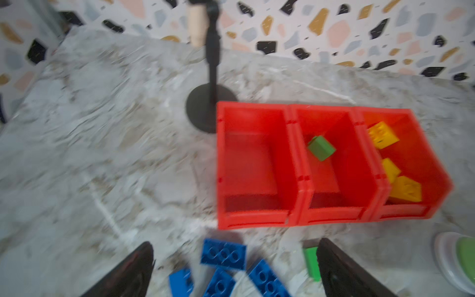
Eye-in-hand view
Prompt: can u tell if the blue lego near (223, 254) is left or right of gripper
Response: Left

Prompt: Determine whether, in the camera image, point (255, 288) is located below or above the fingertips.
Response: Below

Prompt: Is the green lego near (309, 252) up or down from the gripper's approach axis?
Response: Down

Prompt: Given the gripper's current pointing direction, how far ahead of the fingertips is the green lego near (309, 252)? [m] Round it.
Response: 0.11 m

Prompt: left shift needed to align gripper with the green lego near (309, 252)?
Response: No

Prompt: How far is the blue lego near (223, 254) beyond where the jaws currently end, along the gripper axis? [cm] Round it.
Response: 9 cm

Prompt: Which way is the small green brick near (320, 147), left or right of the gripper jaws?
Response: Right

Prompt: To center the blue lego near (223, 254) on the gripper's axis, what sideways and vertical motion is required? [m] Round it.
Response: Left 0.01 m / down 0.14 m

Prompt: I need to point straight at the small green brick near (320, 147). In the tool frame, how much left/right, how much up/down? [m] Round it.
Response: Right 0.17 m / down 0.04 m

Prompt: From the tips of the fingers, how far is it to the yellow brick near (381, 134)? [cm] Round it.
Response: 36 cm

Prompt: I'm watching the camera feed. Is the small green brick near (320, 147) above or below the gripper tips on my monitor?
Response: Above

